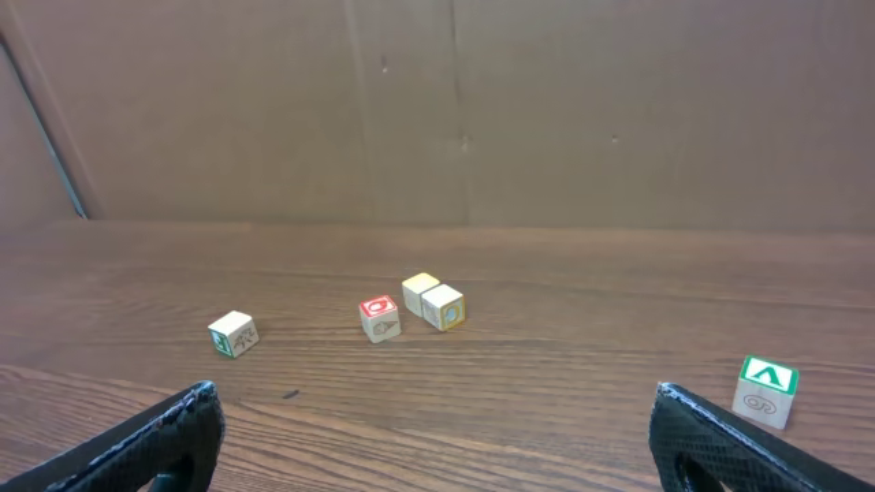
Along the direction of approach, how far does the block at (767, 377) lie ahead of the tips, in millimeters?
160mm.
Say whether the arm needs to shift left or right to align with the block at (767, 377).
Right.
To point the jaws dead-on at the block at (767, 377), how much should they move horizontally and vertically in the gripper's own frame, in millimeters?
Right 222mm; down 132mm.
